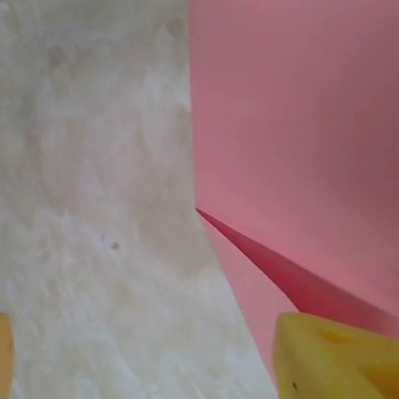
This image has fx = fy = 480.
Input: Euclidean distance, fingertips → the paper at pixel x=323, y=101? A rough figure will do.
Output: Around 0.08 meters, I'd say.
